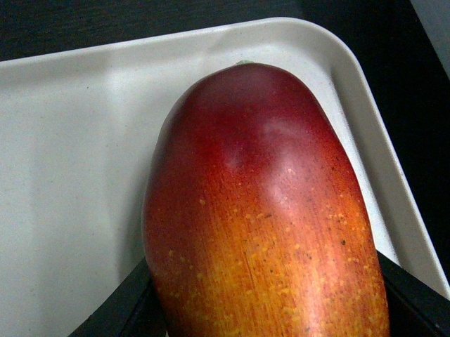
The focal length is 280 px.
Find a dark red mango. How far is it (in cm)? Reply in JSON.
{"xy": [260, 211], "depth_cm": 6.1}
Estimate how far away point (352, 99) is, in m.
0.121
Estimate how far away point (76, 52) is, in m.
0.120
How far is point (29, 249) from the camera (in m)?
0.106
